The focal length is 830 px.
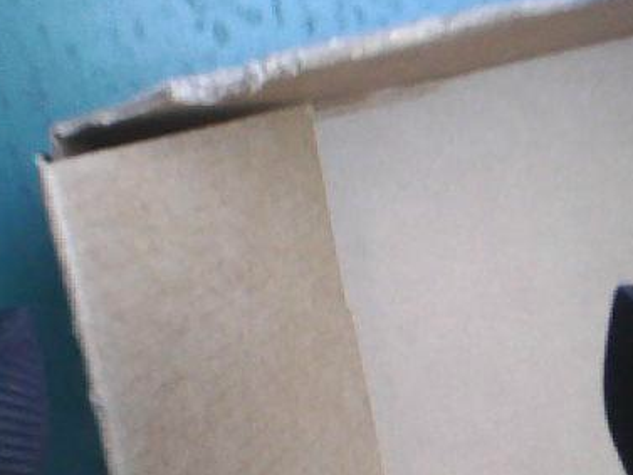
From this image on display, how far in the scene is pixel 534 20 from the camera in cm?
18.4

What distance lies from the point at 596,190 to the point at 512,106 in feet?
0.135

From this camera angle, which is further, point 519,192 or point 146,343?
point 519,192

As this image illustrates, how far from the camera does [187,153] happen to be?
0.602 ft

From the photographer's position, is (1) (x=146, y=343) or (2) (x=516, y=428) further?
(2) (x=516, y=428)

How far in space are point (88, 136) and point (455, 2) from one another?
0.451 ft

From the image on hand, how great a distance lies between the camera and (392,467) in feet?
0.911

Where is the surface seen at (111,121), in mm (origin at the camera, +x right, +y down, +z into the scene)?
(-40, -23, 160)

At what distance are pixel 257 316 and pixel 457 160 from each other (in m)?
0.096

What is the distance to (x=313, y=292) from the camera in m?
0.240

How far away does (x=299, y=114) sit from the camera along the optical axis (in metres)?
0.247

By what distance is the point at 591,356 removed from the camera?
0.286 metres

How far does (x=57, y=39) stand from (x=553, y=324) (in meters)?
0.181

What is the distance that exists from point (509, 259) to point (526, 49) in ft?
0.241

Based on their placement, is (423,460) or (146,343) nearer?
(146,343)

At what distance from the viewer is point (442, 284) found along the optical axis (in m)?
0.271

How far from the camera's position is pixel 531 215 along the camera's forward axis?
0.274 metres

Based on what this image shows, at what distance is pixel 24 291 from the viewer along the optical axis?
0.244 m

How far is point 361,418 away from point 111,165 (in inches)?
5.33

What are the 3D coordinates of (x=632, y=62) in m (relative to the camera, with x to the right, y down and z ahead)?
(0.105, -0.058, 0.272)

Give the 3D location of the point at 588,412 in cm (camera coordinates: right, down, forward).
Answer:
(9.1, 5.8, 28.9)
